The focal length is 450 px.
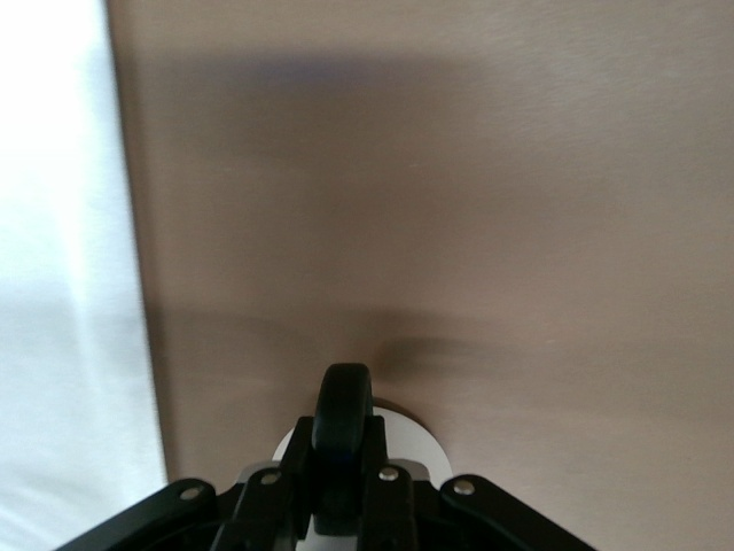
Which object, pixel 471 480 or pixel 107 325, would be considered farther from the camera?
pixel 107 325

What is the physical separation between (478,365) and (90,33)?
200mm

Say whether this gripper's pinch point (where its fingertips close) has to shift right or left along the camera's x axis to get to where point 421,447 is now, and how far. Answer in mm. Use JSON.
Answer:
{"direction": "right", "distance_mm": 34}

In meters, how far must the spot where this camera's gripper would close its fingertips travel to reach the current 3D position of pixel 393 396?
0.046

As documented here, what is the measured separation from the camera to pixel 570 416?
195 mm

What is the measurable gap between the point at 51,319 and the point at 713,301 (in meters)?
0.291

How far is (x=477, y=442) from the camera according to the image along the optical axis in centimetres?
20.7

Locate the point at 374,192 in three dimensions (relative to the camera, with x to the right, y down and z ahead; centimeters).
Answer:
(0.2, -3.3, 17.0)

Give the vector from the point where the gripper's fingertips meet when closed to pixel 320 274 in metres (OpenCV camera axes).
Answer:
(-0.010, -0.061, 0.023)

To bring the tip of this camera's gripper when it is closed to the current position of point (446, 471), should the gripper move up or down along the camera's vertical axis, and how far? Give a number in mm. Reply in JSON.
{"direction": "down", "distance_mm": 30}

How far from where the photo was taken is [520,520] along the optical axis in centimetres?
9.7

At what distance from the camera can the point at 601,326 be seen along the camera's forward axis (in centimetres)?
17.8

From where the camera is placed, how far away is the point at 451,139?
6.26 inches

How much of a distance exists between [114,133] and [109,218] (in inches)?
1.44

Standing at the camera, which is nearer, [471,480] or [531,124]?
[471,480]

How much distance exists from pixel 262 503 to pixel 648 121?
165 millimetres

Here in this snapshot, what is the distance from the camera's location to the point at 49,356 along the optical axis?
0.224 metres

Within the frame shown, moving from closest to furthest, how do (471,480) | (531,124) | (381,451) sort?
1. (471,480)
2. (381,451)
3. (531,124)

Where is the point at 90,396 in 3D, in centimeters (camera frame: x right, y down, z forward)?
(-14.7, 6.3, 23.1)

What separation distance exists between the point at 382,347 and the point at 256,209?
0.079m

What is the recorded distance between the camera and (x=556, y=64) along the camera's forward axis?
0.146 metres

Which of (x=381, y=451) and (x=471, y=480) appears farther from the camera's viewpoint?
(x=381, y=451)

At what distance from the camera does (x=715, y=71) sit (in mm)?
140

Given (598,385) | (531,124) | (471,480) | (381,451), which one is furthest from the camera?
(598,385)

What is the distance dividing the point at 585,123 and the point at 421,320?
96 mm

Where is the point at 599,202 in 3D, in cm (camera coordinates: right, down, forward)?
(8.3, -2.7, 16.0)

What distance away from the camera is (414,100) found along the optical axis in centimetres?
15.6
